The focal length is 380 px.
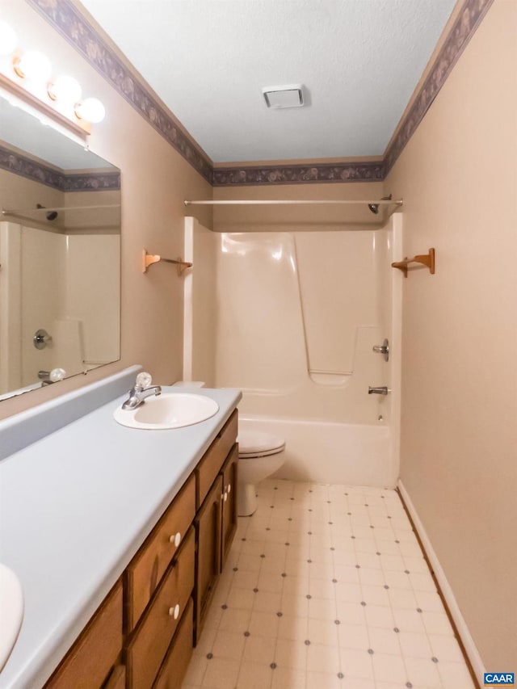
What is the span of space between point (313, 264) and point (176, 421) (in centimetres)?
178

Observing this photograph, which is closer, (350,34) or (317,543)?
(350,34)

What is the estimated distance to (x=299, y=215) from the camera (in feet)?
9.82

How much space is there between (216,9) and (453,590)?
235cm

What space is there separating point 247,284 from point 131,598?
239cm

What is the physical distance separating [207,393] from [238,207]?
1.98m

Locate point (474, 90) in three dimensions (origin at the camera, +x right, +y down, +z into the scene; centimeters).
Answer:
(73, -85, 126)

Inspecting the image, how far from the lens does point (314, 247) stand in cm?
287

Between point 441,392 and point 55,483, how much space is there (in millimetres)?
1446

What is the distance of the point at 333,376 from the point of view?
9.68ft

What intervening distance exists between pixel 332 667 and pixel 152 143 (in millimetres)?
2338

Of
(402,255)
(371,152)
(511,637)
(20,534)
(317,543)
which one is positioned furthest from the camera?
(371,152)

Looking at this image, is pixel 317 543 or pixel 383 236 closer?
pixel 317 543

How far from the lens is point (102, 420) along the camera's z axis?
1274 mm

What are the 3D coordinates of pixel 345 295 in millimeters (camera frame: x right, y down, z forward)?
(663, -376, 2877)

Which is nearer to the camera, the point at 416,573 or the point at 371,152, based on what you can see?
the point at 416,573

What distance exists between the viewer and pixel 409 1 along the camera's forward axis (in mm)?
1341

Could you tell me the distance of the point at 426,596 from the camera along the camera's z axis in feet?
5.09

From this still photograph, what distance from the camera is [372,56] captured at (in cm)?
164

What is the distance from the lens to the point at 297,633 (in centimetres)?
138

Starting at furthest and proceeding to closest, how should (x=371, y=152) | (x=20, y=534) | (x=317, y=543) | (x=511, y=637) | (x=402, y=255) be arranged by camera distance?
(x=371, y=152) → (x=402, y=255) → (x=317, y=543) → (x=511, y=637) → (x=20, y=534)

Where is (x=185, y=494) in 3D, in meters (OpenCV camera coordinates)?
(-0.20, 0.40, 1.01)

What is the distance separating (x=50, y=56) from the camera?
1.22 metres
